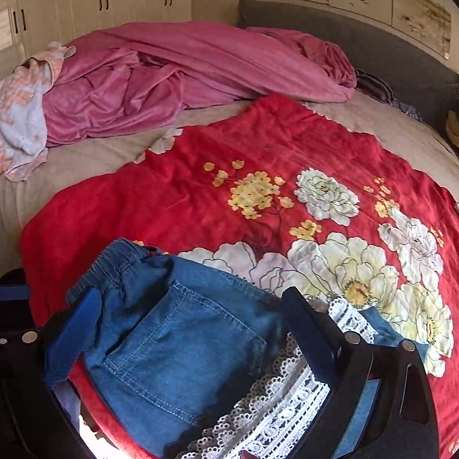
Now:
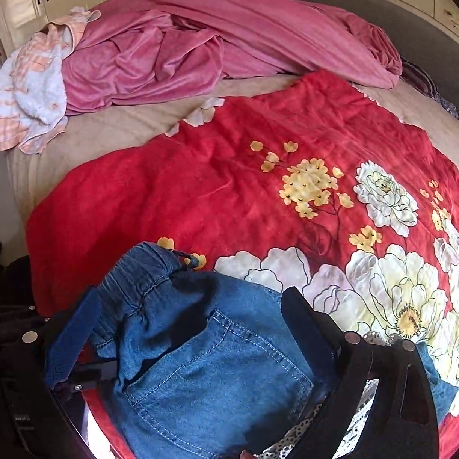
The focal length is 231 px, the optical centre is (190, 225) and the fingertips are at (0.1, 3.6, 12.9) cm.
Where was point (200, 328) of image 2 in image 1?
[164, 293]
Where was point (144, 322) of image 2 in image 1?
[121, 295]
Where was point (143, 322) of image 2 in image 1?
[121, 294]
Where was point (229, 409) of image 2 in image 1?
[198, 369]
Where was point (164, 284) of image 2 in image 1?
[137, 262]
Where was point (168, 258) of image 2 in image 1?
[139, 249]
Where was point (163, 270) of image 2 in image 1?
[136, 255]
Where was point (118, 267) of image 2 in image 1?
[102, 255]
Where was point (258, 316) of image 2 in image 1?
[210, 288]
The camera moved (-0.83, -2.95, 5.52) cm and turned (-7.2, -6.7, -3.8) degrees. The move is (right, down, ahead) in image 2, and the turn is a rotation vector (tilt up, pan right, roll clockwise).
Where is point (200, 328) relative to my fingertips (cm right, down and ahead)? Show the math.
Match in image 1: (164, 293)
Lens distortion: small
Without the rotation = (164, 293) rotated by (7.2, 6.7, 3.8) degrees = (188, 261)
Disparity in y = 261 - 328 = -67 px
Pixels from centre = 261 - 225 = 36 px
Depth = (focal length * move down - pixels from centre * move ahead) / disparity = (231 * (-2.95) - 36 * 5.52) / (-67) = (-681.45 - 198.72) / (-67) = -880.17 / (-67) = 13.1 cm
Right of the camera ~ 0.6 cm
Down from the camera ~ 6.3 cm
Offset = (right, down, depth) - fingertips = (0.6, 6.3, 13.1) - (0.1, 3.6, 12.9) = (0.5, 2.7, 0.2) cm
Would the fingertips close on that exact spot? no
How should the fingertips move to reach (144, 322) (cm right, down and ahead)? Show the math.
Match in image 1: (121, 295)
Lens distortion: small
Without the rotation = (121, 295) rotated by (7.2, 6.7, 3.8) degrees = (148, 259)
Disparity in y = 259 - 322 = -63 px
Pixels from centre = 259 - 225 = 34 px
Depth = (focal length * move down - pixels from centre * move ahead) / disparity = (231 * (-2.95) - 34 * 5.52) / (-63) = (-681.45 - 187.68) / (-63) = -869.13 / (-63) = 13.8 cm
Right of the camera ~ -3.0 cm
Down from the camera ~ 6.3 cm
Offset = (right, down, depth) - fingertips = (-3.0, 6.3, 13.8) - (0.1, 3.6, 12.9) = (-3.1, 2.7, 0.9) cm
Would the fingertips close on that exact spot? no
